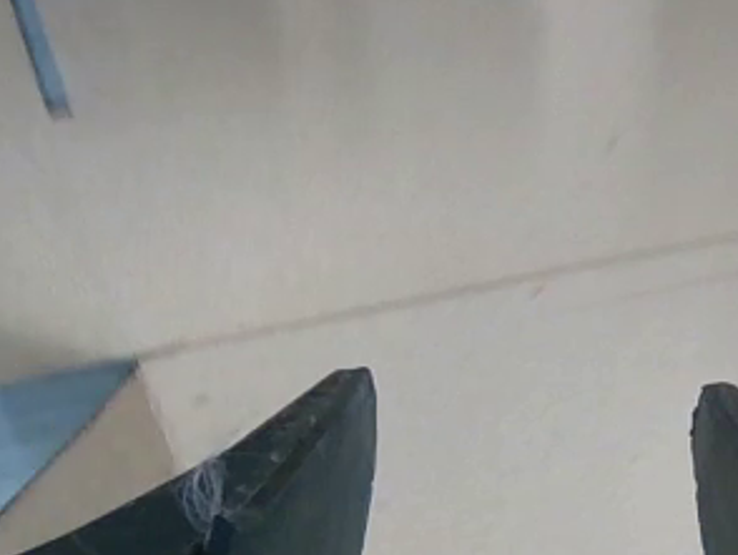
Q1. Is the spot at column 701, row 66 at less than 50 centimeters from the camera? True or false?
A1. True.

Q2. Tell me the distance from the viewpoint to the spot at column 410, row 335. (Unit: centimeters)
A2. 23.9

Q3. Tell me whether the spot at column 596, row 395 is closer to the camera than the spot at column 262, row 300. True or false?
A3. False.

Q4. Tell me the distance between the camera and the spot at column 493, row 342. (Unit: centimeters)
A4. 24.4

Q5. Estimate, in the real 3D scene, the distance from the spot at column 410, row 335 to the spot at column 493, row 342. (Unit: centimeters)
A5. 2.2

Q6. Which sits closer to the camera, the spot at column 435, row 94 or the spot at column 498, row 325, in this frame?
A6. spot at column 435, row 94

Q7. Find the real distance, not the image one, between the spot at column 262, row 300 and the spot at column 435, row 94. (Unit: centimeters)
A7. 6.1

